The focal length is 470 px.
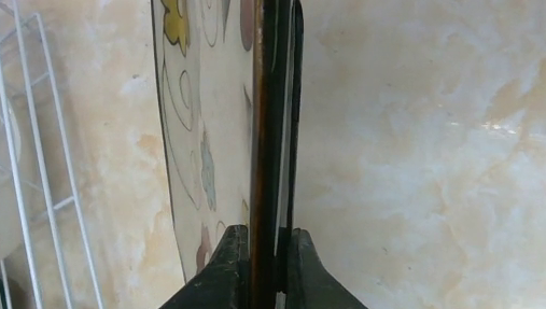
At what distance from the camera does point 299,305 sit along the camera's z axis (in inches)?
3.35

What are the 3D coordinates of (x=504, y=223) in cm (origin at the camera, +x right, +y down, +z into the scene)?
(12.2, 3.6, 24.4)

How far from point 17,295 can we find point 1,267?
0.081 feet

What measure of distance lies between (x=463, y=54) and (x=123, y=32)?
10.17 inches

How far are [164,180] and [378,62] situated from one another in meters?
0.168

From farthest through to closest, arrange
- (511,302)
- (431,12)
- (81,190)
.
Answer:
(81,190)
(431,12)
(511,302)

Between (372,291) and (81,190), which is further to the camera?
(81,190)

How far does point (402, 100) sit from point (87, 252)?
253mm

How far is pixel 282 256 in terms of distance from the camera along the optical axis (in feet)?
0.365

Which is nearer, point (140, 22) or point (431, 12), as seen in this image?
point (431, 12)

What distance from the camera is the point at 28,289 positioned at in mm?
351

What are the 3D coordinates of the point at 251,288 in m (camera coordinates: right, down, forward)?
(-0.005, 0.030, 0.102)

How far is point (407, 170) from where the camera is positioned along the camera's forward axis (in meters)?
0.269

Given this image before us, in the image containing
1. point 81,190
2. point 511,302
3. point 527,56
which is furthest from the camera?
point 81,190

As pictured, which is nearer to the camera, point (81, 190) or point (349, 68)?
point (349, 68)

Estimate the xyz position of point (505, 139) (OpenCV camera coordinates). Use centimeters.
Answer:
(12.5, -0.8, 25.2)

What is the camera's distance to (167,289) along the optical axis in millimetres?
316

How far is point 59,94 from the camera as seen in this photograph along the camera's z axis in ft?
1.299

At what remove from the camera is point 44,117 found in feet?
1.304

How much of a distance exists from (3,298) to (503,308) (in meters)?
0.337

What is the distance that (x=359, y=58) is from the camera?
0.295 metres

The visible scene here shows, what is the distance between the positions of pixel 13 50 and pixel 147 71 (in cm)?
16.4

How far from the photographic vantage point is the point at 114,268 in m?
0.338
